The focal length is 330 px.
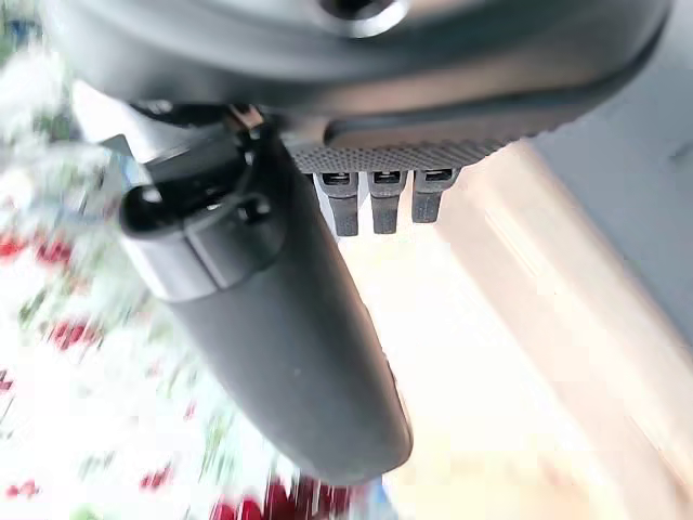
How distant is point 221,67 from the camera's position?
4.6 cm

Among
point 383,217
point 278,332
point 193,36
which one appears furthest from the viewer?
point 383,217

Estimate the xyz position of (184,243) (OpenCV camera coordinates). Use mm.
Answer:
(-25, -5, 52)

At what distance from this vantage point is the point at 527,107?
5.3 centimetres

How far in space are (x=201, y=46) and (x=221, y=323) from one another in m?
0.04

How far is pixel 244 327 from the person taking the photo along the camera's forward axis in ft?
0.20

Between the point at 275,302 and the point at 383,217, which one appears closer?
the point at 275,302

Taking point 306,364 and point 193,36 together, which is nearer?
point 193,36

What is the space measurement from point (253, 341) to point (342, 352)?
0.02 meters

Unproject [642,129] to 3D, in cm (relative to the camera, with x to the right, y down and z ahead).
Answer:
(18.5, -9.0, 19.8)

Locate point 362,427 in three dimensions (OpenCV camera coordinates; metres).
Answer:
(0.005, 0.039, 0.082)

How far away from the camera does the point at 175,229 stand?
0.166 feet

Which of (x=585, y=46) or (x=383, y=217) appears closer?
(x=585, y=46)

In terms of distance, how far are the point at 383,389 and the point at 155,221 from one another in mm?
64

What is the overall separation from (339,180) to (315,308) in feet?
0.28

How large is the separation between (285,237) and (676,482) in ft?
1.26

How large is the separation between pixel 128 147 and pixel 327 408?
0.215 ft

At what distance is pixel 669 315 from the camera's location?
0.740 ft

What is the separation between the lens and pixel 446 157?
7.8cm

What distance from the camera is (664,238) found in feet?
0.70

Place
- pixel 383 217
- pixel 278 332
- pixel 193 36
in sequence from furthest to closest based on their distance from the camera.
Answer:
pixel 383 217 → pixel 278 332 → pixel 193 36

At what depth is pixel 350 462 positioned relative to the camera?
86mm

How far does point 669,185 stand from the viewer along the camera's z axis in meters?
0.20
